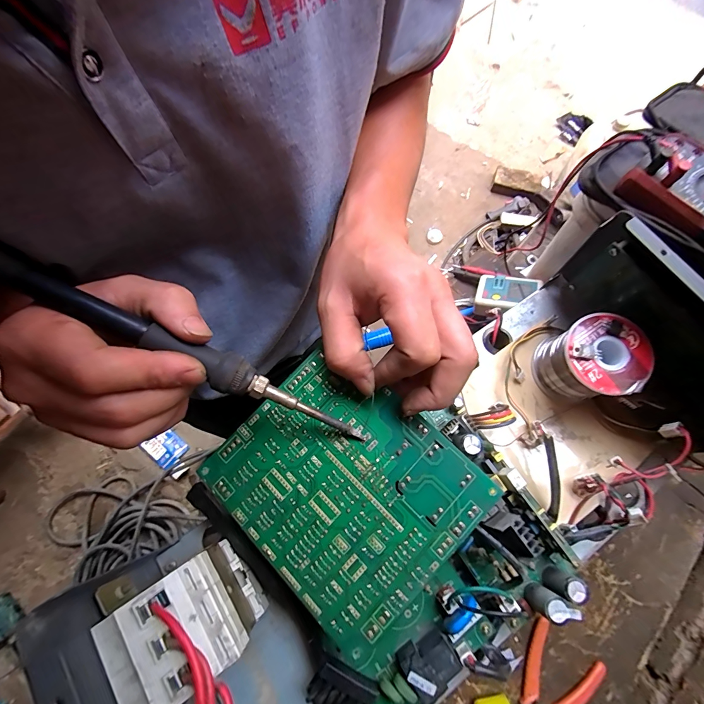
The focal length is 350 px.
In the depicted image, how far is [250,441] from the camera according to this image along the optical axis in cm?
23.0

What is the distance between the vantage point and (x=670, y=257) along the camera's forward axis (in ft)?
0.655

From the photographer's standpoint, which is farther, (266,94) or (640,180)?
(640,180)

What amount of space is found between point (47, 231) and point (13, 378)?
9.6cm

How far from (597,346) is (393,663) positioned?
25.2 cm

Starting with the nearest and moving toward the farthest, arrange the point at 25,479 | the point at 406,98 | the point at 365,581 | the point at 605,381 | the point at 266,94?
the point at 266,94
the point at 365,581
the point at 605,381
the point at 406,98
the point at 25,479

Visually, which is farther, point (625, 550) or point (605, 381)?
point (625, 550)

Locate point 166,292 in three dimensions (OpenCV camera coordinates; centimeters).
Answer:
(-9.4, -3.0, 18.4)

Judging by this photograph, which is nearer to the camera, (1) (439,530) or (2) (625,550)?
(1) (439,530)

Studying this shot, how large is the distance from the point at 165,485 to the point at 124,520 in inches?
4.66

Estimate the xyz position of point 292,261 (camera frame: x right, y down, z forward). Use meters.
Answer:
(-0.045, -0.070, 0.276)

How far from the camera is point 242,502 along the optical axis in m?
0.222

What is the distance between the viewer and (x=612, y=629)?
38.6 cm

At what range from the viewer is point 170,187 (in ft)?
0.689

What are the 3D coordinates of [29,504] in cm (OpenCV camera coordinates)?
(-81.5, 38.7, 94.3)

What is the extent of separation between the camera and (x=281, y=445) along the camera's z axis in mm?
226

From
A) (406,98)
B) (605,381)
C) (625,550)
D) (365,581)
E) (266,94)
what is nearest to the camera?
(266,94)

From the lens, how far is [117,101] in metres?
0.160

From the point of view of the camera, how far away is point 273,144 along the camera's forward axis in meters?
0.200

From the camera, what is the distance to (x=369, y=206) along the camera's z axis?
240mm

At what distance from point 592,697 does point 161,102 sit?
61.8cm

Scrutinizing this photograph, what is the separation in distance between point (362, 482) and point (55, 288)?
185mm

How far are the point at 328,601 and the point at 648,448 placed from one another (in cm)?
27.2
